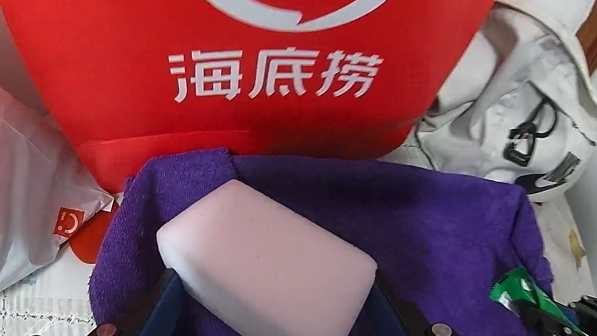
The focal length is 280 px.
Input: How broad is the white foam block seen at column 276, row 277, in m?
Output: 0.052 m wide.
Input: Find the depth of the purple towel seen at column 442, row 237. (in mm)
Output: I'd estimate 192 mm.
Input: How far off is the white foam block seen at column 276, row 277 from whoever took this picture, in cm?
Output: Approximately 9.4 cm.
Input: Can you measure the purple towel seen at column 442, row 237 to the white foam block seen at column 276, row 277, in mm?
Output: approx 164 mm
